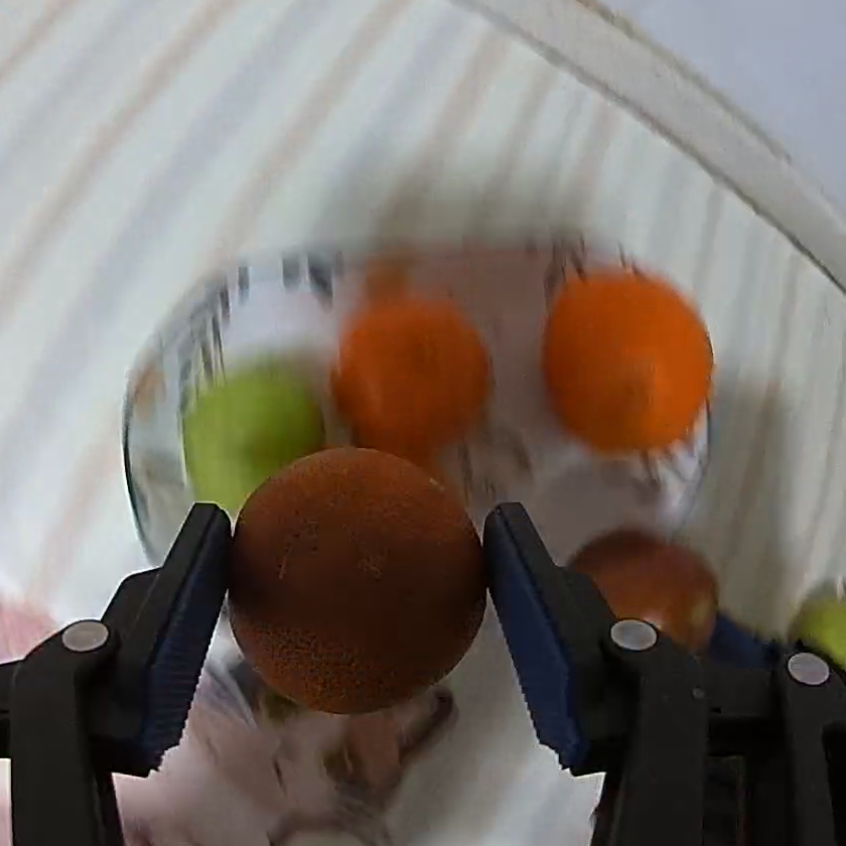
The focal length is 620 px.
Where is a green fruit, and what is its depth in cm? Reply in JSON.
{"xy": [257, 418], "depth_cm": 20.7}
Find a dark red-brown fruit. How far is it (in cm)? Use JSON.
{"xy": [358, 563], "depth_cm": 10.1}
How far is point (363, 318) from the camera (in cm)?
23.7
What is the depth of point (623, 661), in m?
0.070
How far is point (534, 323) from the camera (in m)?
0.292
